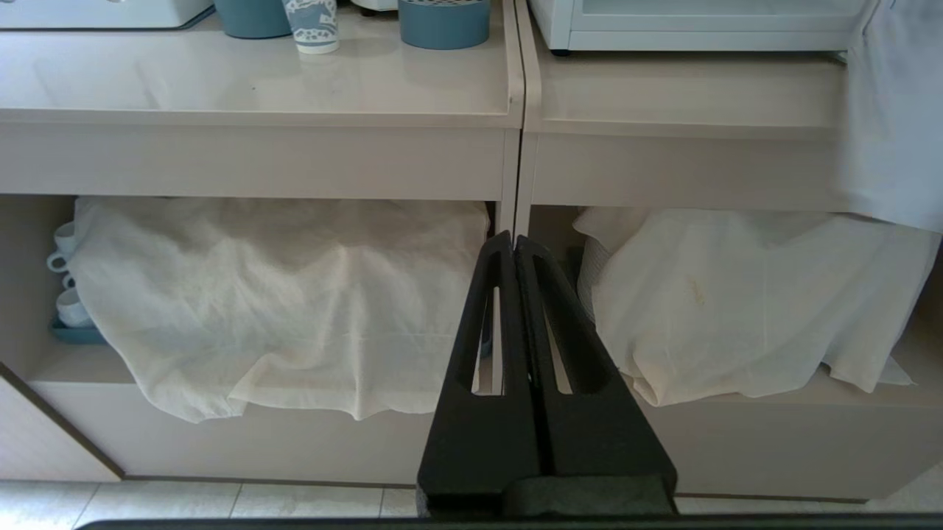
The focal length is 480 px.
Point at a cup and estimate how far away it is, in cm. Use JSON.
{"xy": [312, 26], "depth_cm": 55.9}
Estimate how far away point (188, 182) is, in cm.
52.0
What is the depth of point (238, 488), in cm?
105.8
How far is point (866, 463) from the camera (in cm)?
92.2
